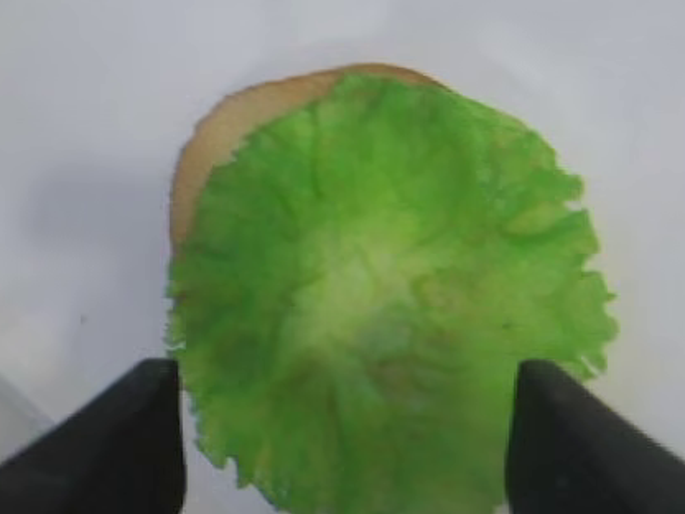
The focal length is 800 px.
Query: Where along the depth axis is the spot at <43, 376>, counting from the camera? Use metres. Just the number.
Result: 0.263
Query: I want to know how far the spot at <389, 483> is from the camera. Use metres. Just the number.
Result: 0.205
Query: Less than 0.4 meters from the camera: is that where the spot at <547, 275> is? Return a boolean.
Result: True
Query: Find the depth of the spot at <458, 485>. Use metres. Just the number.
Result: 0.202
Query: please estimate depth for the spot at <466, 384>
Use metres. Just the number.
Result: 0.203
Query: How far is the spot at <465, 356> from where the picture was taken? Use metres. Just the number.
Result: 0.203
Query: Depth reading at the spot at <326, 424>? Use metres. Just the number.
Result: 0.211
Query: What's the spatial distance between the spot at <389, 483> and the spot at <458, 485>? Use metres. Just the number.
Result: 0.017
